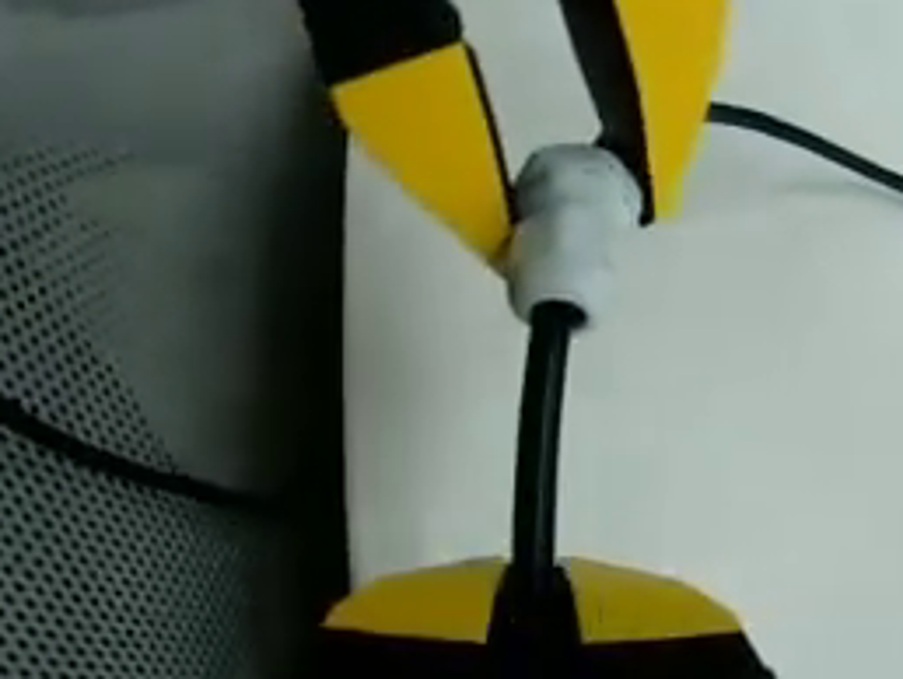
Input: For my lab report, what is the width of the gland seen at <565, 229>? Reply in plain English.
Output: Around 1.8 centimetres, I'd say.
